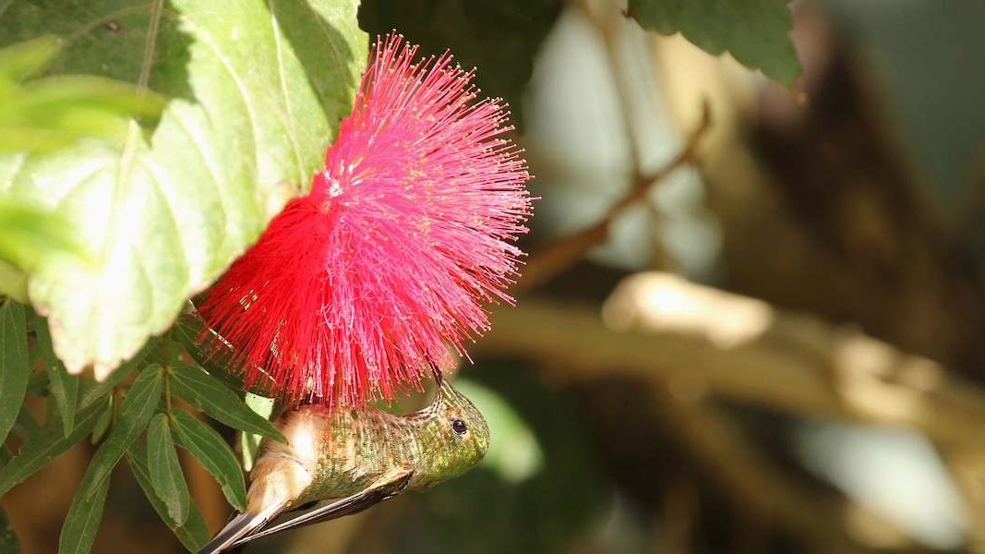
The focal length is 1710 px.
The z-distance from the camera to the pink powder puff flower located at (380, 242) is 42.3 cm.
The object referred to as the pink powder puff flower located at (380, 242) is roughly 9.0 cm long.
